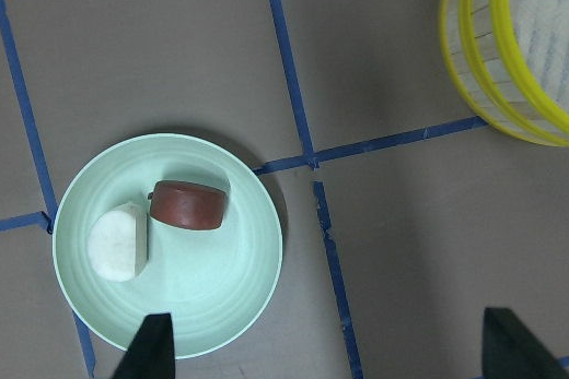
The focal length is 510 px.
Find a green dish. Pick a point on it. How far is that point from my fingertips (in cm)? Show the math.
Where the fingertips would meet: at (324, 325), depth ≈ 16.0 cm
Green dish: at (212, 279), depth ≈ 46.8 cm
Forward = object depth - fingertip depth = 46.8 - 16.0 = 30.8 cm
Right of the fingertips ≈ -7.9 cm
Down from the fingertips ≈ 6.7 cm
Straight-line distance = sqrt(forward^2 + right^2 + down^2) = sqrt(30.8^2 + (-7.9)^2 + 6.7^2) = 32.5 cm
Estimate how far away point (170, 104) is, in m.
0.462
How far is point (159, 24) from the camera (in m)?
0.457
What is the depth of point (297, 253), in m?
0.471
